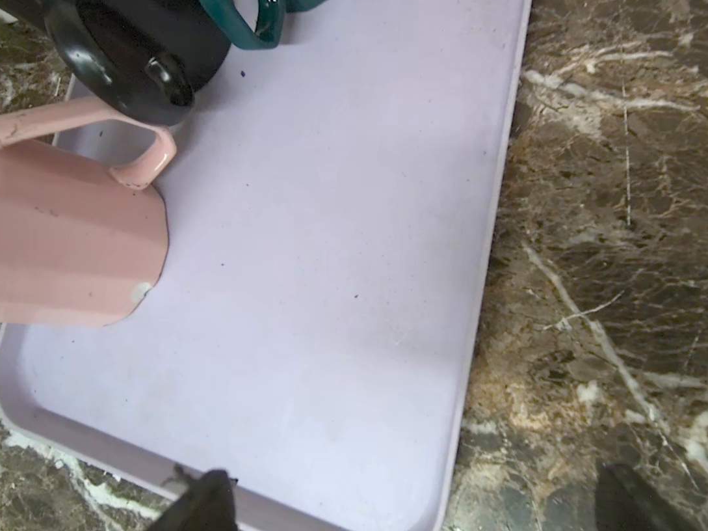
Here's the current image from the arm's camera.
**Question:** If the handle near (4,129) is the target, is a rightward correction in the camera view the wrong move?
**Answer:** Yes

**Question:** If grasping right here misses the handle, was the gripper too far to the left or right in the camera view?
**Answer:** Right

